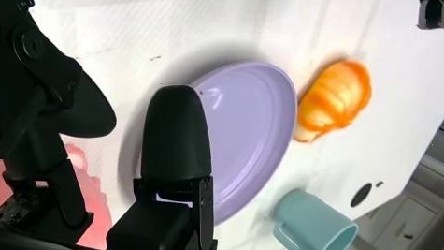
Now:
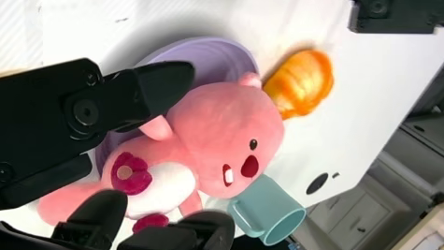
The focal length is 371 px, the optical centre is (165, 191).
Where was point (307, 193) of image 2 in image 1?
[352, 205]
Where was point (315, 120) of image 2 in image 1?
[354, 131]
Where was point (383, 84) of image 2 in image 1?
[420, 85]
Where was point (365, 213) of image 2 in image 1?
[409, 218]
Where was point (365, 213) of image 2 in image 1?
[409, 219]
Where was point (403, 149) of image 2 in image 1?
[442, 148]
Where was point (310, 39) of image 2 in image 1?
[342, 51]
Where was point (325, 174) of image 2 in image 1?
[369, 184]
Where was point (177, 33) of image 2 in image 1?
[209, 62]
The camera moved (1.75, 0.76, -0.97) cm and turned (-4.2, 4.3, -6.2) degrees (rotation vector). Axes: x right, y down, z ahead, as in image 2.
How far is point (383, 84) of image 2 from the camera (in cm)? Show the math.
In image 1: (420, 85)
Lens distortion: too large to triangulate
Depth ≈ 60.7 cm
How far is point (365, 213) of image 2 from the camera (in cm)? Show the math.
In image 1: (409, 218)
Lens distortion: small
Without the rotation = (409, 218) rotated by (4.2, -4.3, 6.2) degrees = (367, 214)
Disparity in x = 367 - 365 = 2 px, too small to triangulate
Depth ≈ 199.2 cm
